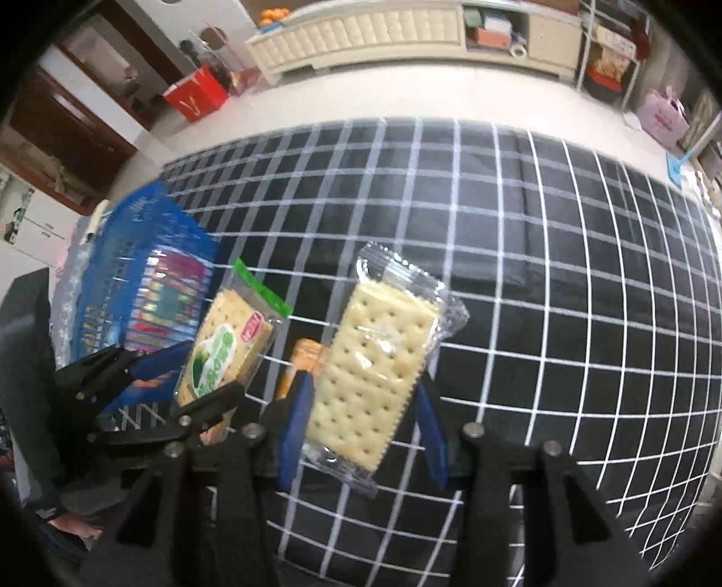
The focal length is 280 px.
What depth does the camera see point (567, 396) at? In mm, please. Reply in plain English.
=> In this image, the depth of point (567, 396) is roughly 192 mm.
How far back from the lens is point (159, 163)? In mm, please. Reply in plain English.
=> Point (159, 163) has a depth from the camera of 1418 mm.
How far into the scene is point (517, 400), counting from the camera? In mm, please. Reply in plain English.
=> By my estimate, point (517, 400) is 206 mm from the camera.
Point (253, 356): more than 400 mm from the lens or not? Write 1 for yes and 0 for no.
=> 0
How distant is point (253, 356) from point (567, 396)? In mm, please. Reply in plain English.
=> The straight-line distance between point (567, 396) and point (253, 356) is 269 mm.
